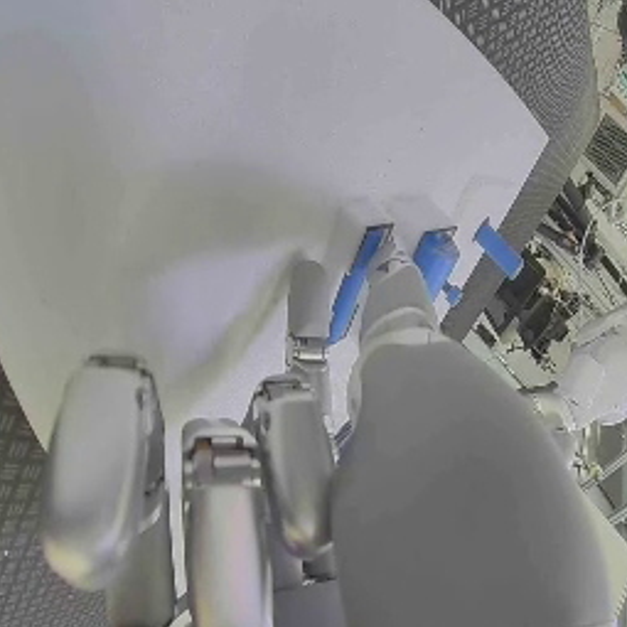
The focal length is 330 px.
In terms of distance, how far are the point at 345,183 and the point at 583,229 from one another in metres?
0.777

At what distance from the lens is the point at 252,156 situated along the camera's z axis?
3.32 inches

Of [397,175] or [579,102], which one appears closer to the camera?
[397,175]

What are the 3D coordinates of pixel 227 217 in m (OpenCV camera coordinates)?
(-0.024, -0.021, 0.090)

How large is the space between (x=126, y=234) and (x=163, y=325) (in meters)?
0.028

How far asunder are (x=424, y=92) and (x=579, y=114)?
1.185 ft

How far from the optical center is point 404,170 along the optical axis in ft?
0.443

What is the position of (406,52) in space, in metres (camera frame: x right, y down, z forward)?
(0.028, -0.071, 0.098)

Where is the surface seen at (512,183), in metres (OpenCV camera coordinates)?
(0.169, -0.097, 0.251)

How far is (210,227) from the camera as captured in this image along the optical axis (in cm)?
8.8

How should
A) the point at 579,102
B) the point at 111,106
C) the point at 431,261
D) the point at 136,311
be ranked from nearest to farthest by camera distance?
the point at 111,106, the point at 136,311, the point at 431,261, the point at 579,102

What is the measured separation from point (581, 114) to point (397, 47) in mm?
400

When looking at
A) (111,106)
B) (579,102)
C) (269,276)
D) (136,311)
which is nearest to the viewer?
(111,106)

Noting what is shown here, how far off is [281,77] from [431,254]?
3.62 inches

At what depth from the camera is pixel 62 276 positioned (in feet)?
0.209

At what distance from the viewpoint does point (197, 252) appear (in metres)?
0.089

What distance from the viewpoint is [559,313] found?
1419mm

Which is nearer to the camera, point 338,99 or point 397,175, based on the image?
point 338,99

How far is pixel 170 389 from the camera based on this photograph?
10.9 centimetres

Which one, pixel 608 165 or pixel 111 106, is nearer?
pixel 111 106

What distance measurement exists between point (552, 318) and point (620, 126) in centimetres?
120.6

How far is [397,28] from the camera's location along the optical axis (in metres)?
0.089

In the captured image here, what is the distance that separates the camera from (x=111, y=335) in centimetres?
8.1
